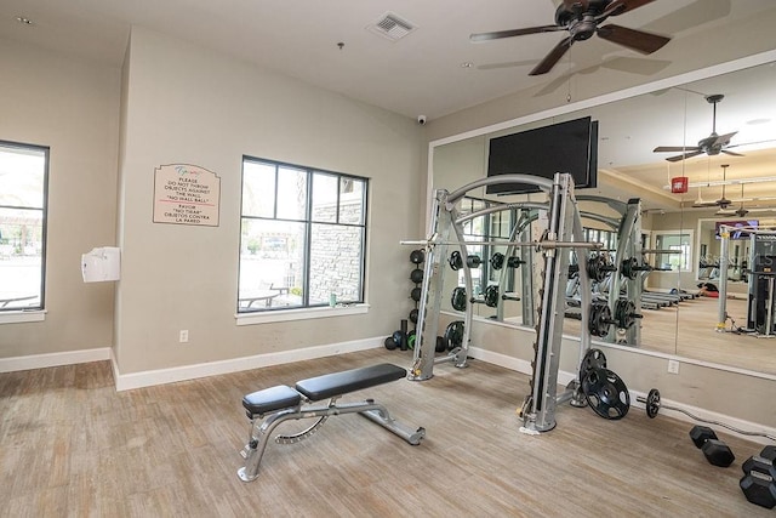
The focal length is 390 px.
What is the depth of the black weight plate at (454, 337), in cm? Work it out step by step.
Endpoints: (454, 320), (450, 350)
Real size ≈ 38.1 cm
Size in pixels = √((454 - 450)² + (350 - 320)²) = 30 px
Depth = focal length × real size / size in pixels = 390 × 38.1 / 30 = 495.3 cm
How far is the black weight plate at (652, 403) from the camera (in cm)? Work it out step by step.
Endpoints: (653, 388), (651, 418)
Real size ≈ 26.3 cm
Size in pixels = √((653 - 651)² + (418 - 388)²) = 30 px
Depth = focal length × real size / size in pixels = 390 × 26.3 / 30 = 341.9 cm
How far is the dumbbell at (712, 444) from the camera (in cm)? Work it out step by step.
Endpoints: (693, 426), (729, 466)
Real size ≈ 36.7 cm
Size in pixels = √((729 - 693)² + (466 - 426)²) = 54 px
Depth = focal length × real size / size in pixels = 390 × 36.7 / 54 = 265.1 cm
